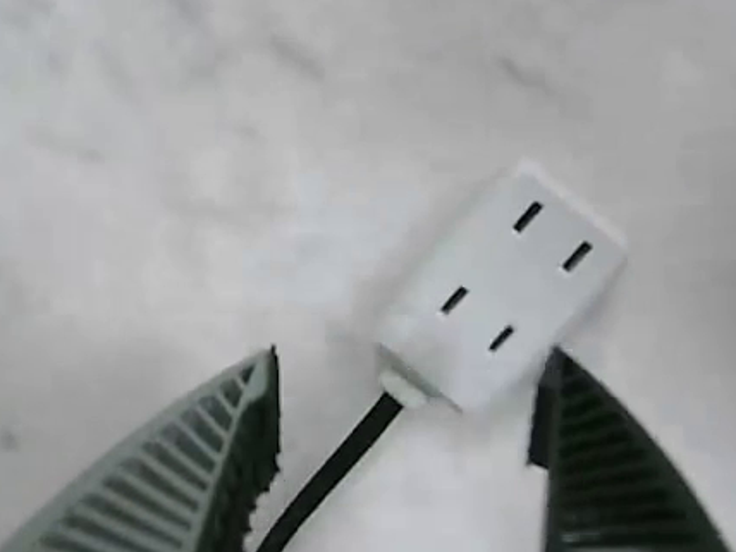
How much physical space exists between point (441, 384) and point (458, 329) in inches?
0.47

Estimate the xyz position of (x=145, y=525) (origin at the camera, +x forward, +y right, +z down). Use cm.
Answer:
(9.3, -2.6, 2.9)

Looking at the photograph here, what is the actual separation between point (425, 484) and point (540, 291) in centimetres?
4.9

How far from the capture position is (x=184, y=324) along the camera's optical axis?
0.544ft

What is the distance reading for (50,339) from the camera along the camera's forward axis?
0.555 feet

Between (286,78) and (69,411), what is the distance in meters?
0.09

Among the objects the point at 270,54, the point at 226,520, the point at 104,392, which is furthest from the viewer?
the point at 104,392

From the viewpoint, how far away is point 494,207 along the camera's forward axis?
155 millimetres

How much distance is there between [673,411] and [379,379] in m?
0.06

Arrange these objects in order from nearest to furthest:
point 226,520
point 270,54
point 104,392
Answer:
point 226,520 → point 270,54 → point 104,392

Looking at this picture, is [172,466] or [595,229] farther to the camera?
[595,229]

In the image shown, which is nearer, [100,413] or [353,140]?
[353,140]

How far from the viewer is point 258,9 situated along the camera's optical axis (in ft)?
0.48

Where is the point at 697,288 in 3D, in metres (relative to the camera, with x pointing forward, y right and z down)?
(0.158, 0.063, 0.002)

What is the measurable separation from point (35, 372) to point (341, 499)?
0.07 m

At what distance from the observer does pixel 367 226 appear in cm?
15.7

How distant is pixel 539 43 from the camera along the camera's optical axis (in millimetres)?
146

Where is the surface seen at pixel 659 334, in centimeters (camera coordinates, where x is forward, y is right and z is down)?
(16.1, 5.7, 1.1)

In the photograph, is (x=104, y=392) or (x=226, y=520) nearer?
(x=226, y=520)

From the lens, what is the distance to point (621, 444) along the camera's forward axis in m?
0.10

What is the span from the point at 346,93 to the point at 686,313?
7.9 centimetres

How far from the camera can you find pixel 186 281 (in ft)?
0.54

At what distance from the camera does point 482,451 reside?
17.0 cm
